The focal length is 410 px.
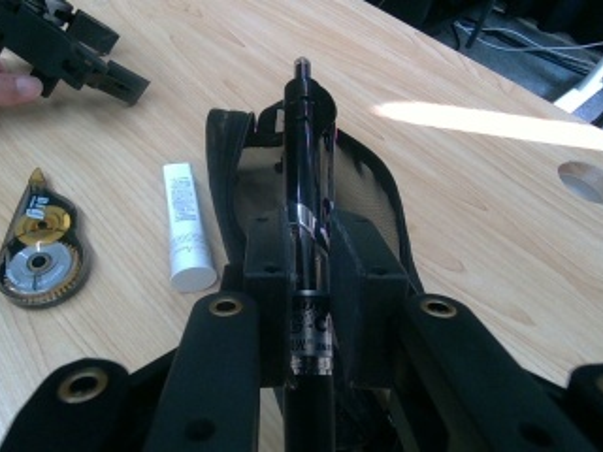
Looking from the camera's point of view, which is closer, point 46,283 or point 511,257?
point 46,283

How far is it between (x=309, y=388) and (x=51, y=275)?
186 mm

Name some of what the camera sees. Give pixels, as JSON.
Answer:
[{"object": "open black pencil case", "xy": [381, 202]}]

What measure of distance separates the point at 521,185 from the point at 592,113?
1.549 m

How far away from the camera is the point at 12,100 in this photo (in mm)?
274

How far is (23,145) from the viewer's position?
0.286m

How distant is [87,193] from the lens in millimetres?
270

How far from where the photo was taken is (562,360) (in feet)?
0.836

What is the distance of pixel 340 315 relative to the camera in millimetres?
90

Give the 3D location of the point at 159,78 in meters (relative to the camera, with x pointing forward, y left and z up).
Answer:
(0.360, 0.129, 0.134)

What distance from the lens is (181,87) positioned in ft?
1.169

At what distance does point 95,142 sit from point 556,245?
0.351 metres

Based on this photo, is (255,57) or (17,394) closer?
(17,394)

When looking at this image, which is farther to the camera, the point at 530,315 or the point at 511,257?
the point at 511,257

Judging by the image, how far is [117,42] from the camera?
0.385 meters

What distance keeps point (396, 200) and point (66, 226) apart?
192mm

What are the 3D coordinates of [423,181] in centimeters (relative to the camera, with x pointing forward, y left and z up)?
(33.0, -9.4, 3.5)

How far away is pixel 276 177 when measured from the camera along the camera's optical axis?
306 millimetres
